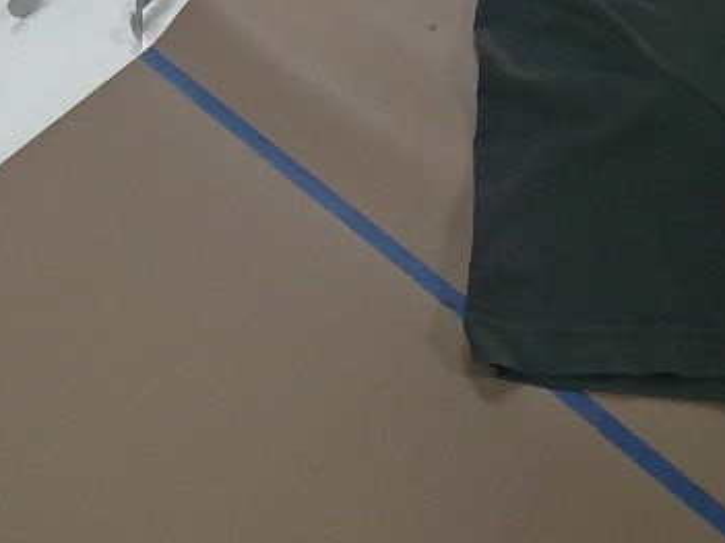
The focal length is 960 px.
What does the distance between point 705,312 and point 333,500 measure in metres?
0.190

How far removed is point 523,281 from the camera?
0.472 metres

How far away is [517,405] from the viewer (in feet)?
1.462

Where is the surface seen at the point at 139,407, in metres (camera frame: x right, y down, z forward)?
(-0.106, 0.065, 0.451)

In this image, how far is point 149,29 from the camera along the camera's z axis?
27.26 inches

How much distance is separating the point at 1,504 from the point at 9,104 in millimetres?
342

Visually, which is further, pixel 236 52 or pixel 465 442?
pixel 236 52

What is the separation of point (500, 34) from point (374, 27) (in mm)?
70

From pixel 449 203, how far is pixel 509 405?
0.111 meters

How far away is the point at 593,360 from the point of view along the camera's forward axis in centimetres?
45.1

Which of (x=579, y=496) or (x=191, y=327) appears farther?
(x=191, y=327)

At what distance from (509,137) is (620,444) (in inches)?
6.62

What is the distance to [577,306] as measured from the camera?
46.5 centimetres

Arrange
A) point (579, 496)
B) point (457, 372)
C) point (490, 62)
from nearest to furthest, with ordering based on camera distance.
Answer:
point (579, 496) < point (457, 372) < point (490, 62)

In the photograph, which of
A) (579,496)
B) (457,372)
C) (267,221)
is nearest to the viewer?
(579,496)

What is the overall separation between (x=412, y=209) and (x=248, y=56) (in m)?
0.138

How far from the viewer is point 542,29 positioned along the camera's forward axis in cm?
53.9

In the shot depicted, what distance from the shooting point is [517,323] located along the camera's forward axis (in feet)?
1.515

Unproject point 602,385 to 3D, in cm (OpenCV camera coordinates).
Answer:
(10.7, 5.1, 44.9)

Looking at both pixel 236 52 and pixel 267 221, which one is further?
pixel 236 52

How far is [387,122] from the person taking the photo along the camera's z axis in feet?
1.711

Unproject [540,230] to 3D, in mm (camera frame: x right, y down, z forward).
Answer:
(86, -20, 484)

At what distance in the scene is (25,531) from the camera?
0.425m
